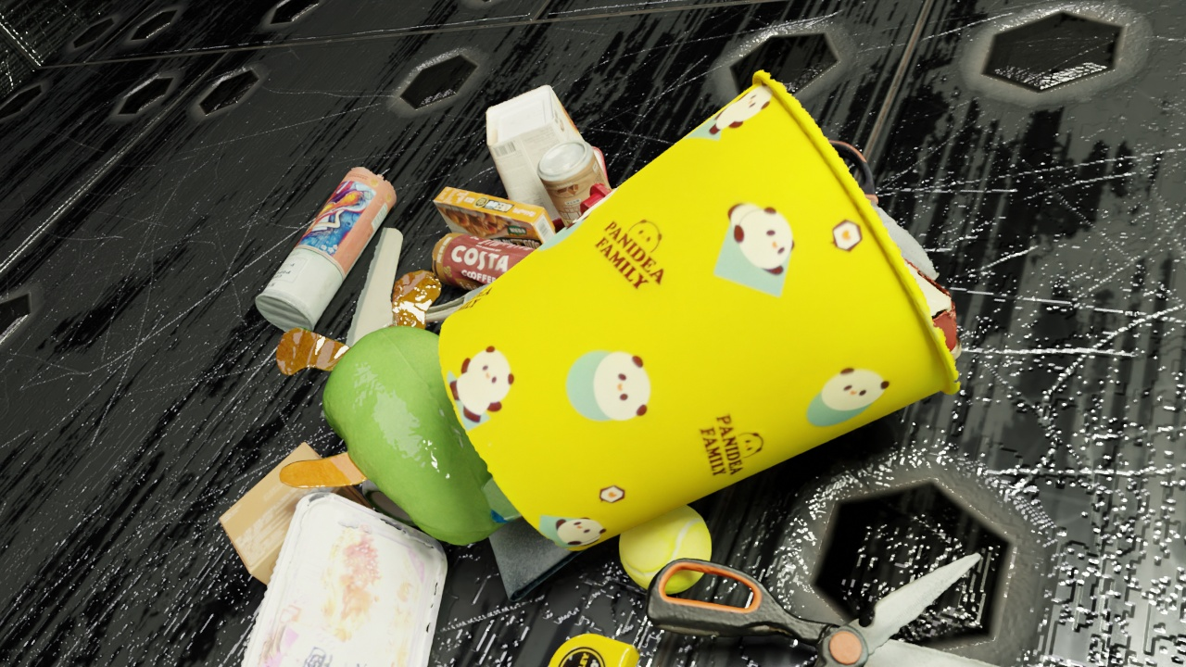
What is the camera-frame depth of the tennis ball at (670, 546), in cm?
60.1
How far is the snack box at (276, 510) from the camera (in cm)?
71.4
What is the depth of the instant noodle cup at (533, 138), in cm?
91.7
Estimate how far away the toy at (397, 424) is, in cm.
67.4
